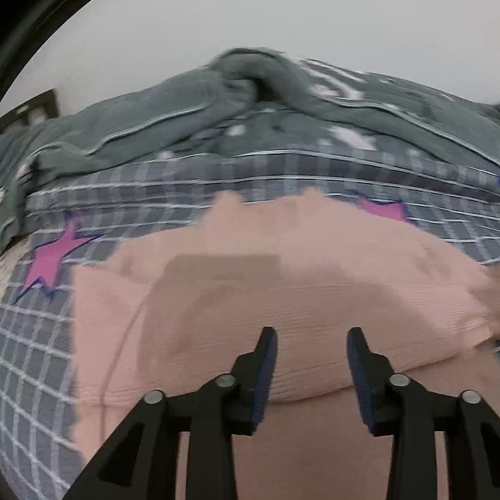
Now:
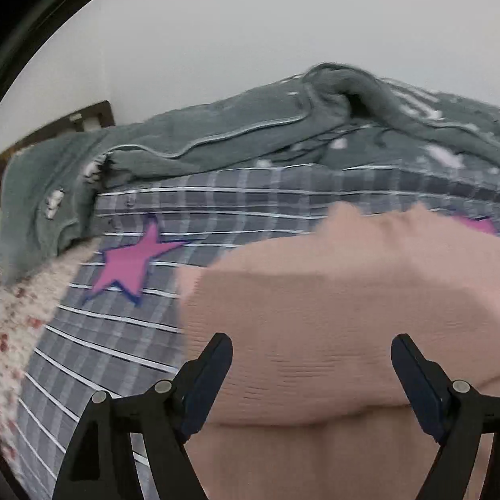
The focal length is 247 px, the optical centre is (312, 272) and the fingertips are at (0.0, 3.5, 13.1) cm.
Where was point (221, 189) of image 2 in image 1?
[123, 184]
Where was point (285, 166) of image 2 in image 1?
[182, 156]
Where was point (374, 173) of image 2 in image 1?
[266, 158]
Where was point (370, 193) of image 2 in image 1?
[263, 179]
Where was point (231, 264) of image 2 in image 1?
[117, 260]
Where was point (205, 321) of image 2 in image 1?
[91, 314]
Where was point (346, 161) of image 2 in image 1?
[240, 148]
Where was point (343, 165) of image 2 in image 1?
[236, 152]
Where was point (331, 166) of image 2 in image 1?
[224, 154]
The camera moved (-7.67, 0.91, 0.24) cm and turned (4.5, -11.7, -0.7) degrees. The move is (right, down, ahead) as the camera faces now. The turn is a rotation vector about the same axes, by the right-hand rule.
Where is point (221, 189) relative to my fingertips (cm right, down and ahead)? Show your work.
In image 1: (123, 184)
Lens distortion: too large to triangulate
Estimated depth ≈ 29.1 cm
Right of the camera ≈ -11.7 cm
Down from the camera ≈ -10.8 cm
From the fingertips = (right, down, depth) − fingertips = (-11.7, -10.8, 29.1) − (0.0, 3.5, 13.1) = (-11.7, -14.3, 16.0) cm
Between the fingers? no
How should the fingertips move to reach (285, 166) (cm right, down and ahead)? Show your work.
In image 1: (182, 156)
Lens distortion: too large to triangulate
Estimated depth ≈ 31.2 cm
Right of the camera ≈ -3.6 cm
Down from the camera ≈ -14.4 cm
From the fingertips = (right, down, depth) − fingertips = (-3.6, -14.4, 31.2) − (0.0, 3.5, 13.1) = (-3.6, -17.9, 18.1) cm
Between the fingers? no
